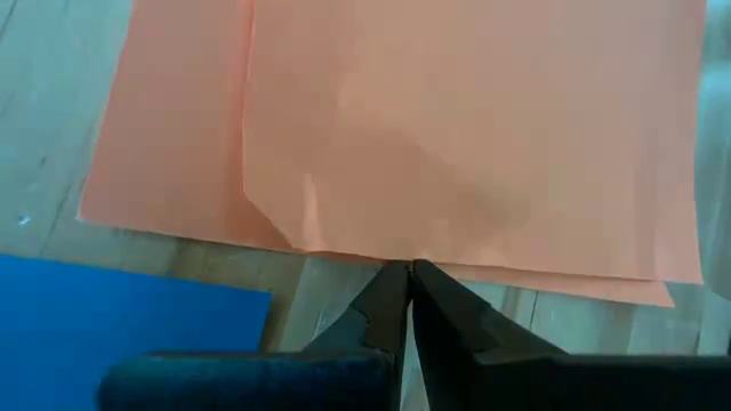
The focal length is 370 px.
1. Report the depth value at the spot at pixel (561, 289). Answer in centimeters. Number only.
15
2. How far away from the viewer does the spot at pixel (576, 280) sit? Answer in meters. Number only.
0.16
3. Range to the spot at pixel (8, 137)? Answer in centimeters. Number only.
6
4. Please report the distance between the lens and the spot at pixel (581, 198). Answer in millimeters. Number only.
155
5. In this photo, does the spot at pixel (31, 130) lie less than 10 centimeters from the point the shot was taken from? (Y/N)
Y
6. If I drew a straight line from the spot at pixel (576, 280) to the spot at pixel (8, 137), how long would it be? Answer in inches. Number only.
7
